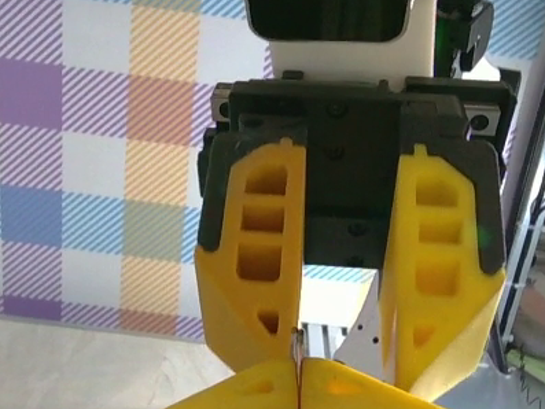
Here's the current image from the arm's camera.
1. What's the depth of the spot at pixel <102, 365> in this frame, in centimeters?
approx. 68.2cm
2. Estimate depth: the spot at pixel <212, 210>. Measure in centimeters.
approx. 13.8cm
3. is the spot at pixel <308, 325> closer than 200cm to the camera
yes
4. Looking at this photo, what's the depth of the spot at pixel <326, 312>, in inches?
approx. 32.4in
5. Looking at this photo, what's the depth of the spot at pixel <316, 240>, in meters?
approx. 0.186m
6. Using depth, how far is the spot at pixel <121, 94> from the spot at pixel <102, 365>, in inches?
approx. 13.8in
